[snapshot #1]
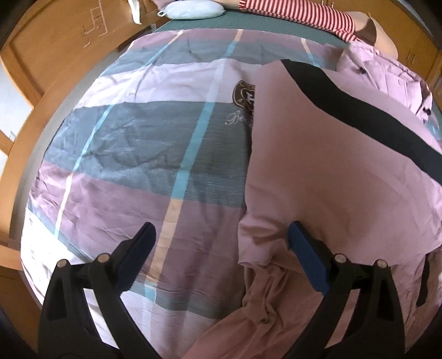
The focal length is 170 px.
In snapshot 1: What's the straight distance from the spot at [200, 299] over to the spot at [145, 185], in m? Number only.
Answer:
0.149
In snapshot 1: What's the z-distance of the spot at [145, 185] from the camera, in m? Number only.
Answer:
0.200
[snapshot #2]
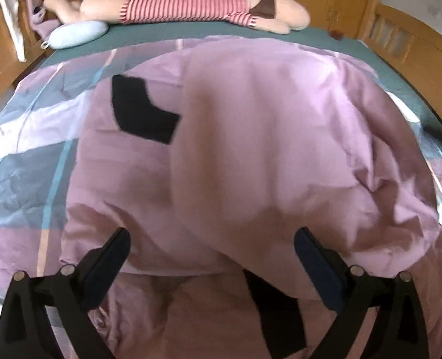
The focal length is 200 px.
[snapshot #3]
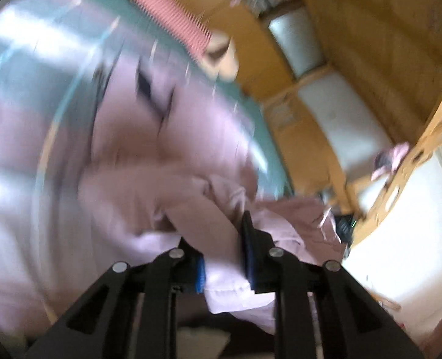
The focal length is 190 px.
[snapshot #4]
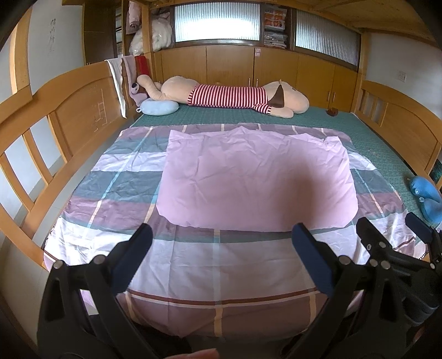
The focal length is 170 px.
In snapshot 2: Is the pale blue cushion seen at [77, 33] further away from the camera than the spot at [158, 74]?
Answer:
yep
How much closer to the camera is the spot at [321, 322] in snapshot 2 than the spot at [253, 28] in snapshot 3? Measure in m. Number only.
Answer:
0.972
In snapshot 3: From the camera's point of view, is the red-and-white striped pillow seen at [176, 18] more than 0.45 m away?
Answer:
yep
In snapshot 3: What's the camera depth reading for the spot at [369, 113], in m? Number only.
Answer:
1.170
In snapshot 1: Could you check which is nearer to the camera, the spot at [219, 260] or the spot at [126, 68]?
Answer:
spot at [219, 260]
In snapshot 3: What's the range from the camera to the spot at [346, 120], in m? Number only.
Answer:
1.318
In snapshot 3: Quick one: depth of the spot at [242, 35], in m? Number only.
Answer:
1.154
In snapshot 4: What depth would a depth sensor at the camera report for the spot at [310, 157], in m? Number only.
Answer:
0.430
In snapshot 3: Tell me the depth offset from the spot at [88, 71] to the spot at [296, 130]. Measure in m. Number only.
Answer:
1.277
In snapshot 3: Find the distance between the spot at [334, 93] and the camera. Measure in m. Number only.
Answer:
1.430
